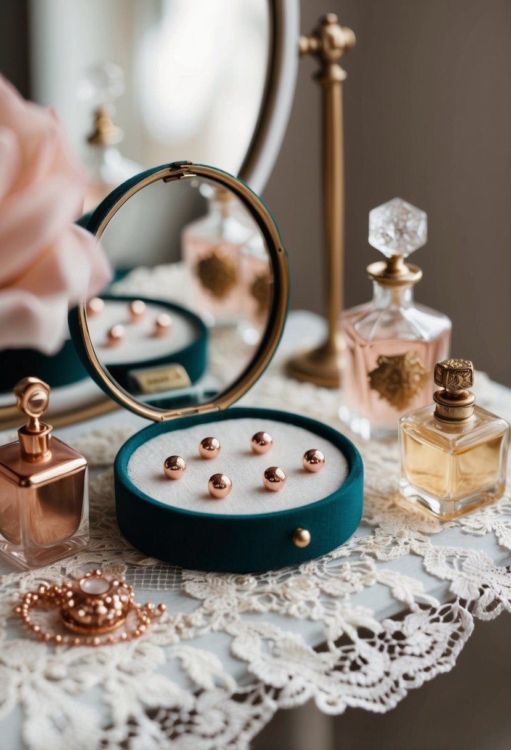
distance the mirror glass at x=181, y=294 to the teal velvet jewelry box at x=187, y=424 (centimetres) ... 14.6
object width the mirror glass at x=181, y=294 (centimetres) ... 7.6
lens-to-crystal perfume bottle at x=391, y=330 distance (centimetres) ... 60.3
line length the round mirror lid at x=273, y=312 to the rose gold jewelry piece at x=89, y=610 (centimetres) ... 16.8
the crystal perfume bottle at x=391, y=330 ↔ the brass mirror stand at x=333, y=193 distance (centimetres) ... 10.2
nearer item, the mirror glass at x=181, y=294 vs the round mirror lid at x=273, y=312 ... round mirror lid
